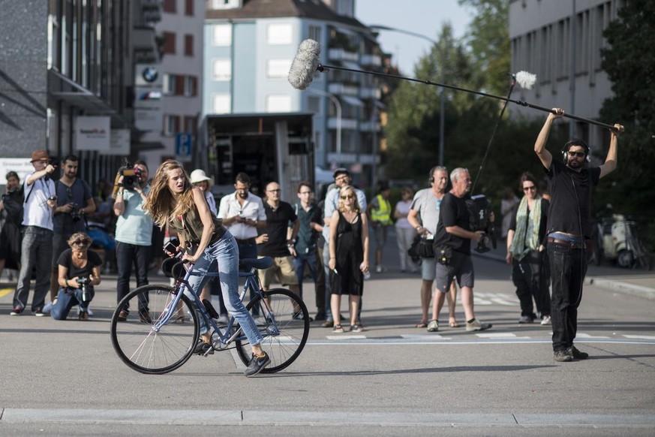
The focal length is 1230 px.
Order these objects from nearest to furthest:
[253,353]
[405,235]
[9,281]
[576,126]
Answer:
[253,353]
[9,281]
[405,235]
[576,126]

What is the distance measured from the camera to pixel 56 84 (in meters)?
24.3

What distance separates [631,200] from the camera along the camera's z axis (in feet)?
91.2

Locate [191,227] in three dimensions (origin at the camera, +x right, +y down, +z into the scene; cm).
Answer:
(-104, 7, 942)

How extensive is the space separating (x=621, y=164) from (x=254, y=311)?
19.1 meters

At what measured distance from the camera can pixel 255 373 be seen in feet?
31.3

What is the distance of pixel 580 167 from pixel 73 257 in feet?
20.0

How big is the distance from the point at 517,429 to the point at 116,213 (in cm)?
724

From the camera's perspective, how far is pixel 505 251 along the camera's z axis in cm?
3350

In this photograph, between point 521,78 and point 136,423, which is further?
point 521,78

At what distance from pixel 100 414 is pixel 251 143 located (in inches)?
806

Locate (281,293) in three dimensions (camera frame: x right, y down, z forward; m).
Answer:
(-0.37, 0.61, 10.03)

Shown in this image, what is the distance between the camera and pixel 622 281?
22125 mm

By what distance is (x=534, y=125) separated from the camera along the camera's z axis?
1519 inches

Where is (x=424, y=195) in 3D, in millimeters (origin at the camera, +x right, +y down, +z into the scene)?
(1141, -270, 14531)

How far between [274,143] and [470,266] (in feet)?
46.4

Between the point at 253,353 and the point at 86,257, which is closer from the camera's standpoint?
the point at 253,353

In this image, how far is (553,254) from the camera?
10820 millimetres

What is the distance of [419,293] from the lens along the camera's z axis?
1977 centimetres

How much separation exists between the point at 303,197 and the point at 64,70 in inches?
551

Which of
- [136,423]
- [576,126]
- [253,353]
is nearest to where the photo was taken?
[136,423]

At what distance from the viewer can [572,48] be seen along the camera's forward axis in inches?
1309

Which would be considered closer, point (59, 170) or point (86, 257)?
point (86, 257)
